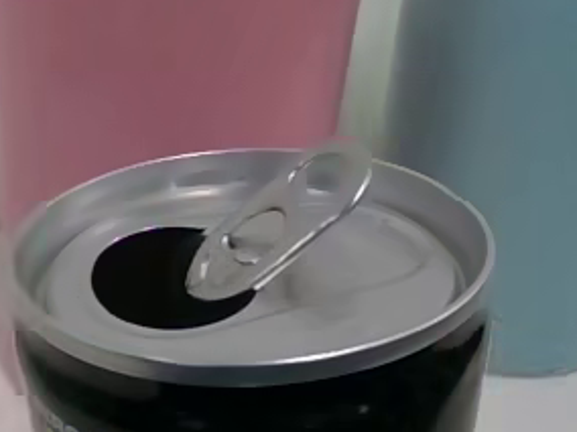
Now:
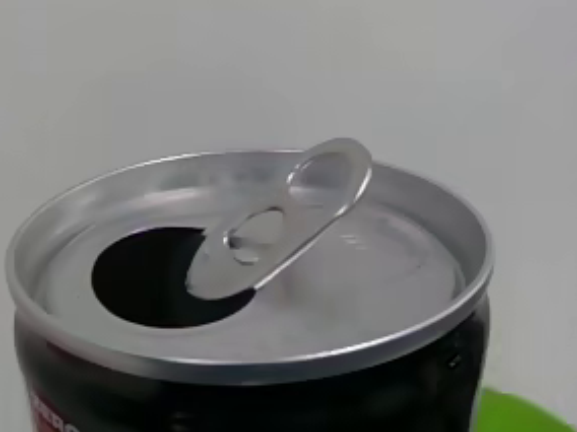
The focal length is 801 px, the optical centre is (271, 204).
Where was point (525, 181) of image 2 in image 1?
out of view
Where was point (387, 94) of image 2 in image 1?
out of view
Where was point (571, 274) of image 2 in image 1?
out of view
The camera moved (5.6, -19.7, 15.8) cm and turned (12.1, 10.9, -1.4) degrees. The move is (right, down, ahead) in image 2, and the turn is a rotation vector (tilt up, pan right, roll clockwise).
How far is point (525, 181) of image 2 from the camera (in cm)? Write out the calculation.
Same point in image 1: out of view, so can't triangulate
Estimated depth ~ 59.2 cm
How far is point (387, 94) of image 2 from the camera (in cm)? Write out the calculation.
Same point in image 1: out of view, so can't triangulate
Estimated depth ~ 49.3 cm
